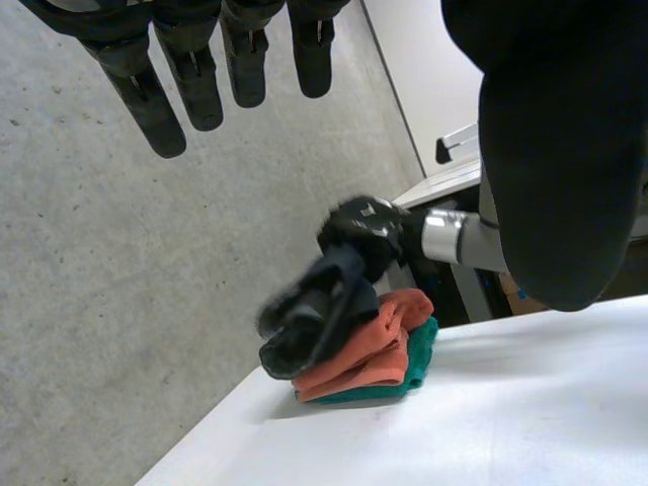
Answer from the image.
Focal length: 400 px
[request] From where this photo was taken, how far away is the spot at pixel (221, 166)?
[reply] 1.00 m
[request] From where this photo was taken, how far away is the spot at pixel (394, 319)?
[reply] 0.56 m
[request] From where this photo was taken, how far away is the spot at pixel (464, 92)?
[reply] 2.25 m
